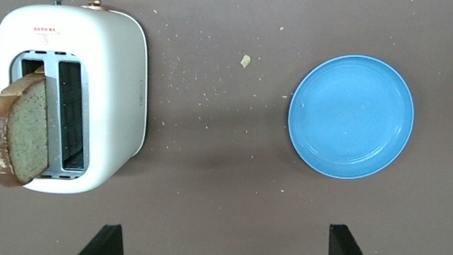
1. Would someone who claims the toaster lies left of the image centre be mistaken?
no
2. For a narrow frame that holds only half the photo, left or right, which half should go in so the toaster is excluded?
right
